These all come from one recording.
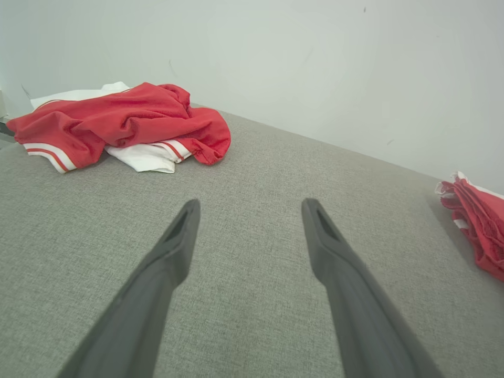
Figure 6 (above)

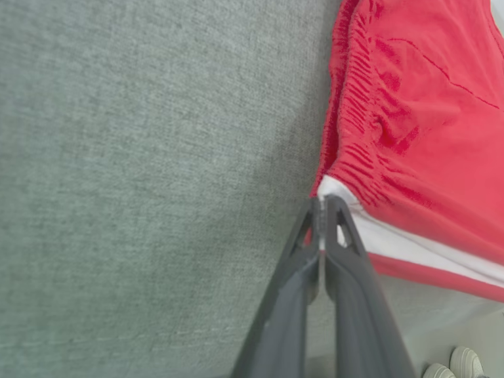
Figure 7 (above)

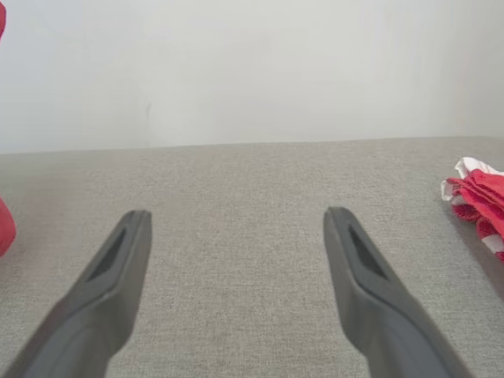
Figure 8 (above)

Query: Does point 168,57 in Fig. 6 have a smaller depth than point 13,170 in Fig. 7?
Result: No.
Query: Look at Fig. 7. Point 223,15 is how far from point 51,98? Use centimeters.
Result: 7.2 cm.
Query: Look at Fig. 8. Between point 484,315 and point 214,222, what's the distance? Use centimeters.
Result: 19.1 cm.
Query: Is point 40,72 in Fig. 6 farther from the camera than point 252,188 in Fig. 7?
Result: Yes.
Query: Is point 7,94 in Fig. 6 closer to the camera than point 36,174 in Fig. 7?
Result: No.
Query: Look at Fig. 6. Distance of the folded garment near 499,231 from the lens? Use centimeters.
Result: 26.6 cm.
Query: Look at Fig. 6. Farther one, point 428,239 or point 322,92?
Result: Point 322,92.
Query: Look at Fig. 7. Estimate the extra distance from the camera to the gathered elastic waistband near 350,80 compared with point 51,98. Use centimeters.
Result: 5.4 cm.
